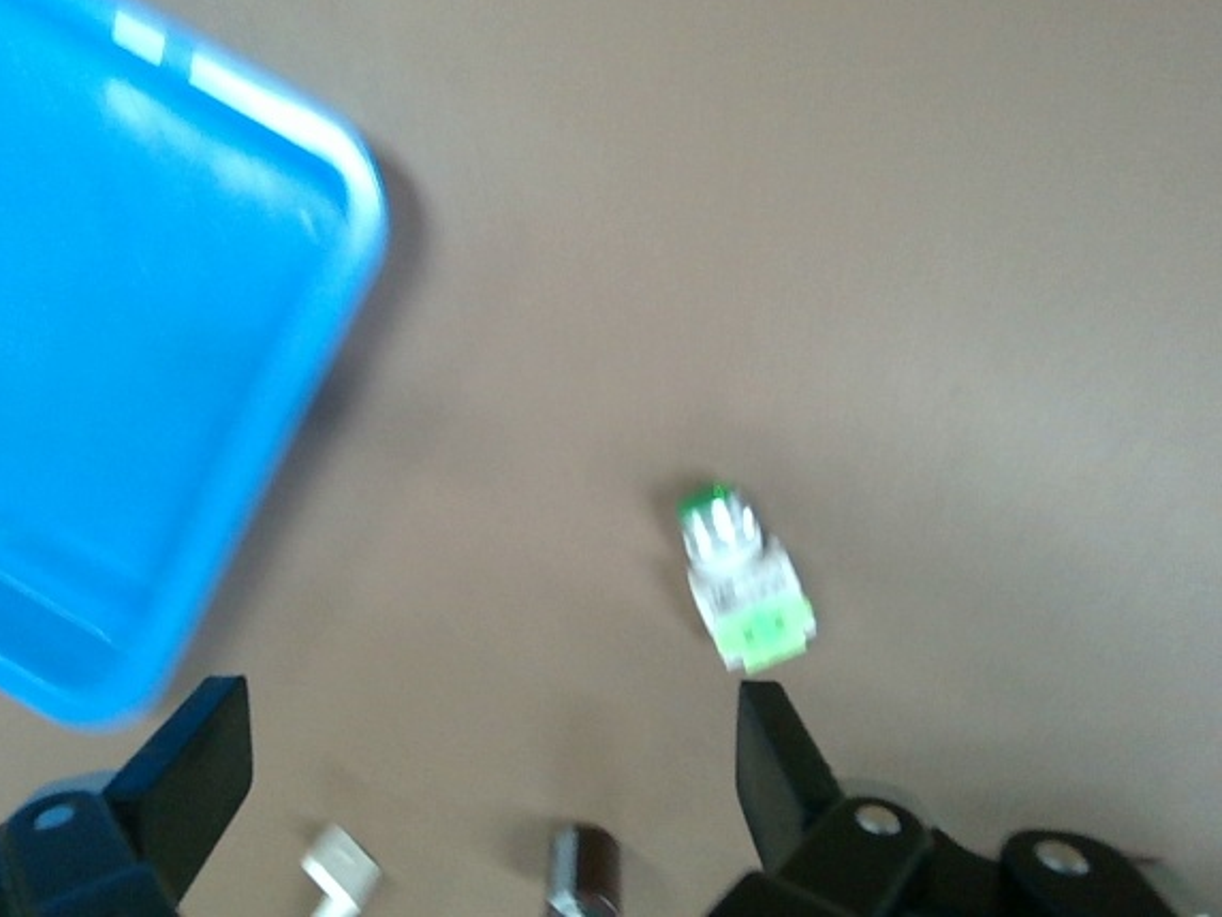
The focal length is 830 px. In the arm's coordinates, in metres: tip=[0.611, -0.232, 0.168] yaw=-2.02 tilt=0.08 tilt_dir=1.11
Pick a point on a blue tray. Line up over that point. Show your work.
Blue tray: at (118, 238)
Spot straight below the gripper: (553, 532)
Error right in the image ≈ -0.172 m
Error up in the image ≈ 0.120 m
Image right, in the arm's axes = (cos(yaw), sin(yaw)) = (cos(-2.02), sin(-2.02)) = (-0.434, -0.901)
Image up, in the arm's axes = (-sin(yaw), cos(yaw)) = (0.901, -0.434)
Move = error right × image right + error up × image up = -0.172 × (-0.434, -0.901) + 0.120 × (0.901, -0.434) = (0.183, 0.103) m
Target = tip + move = (0.611, -0.232) + (0.183, 0.103) = (0.794, -0.129) m
Length of the move = √(0.183² + 0.103²) = 0.210 m
Lined up to begin with (within 0.02 m)? 0.210 ≥ 0.02, so no
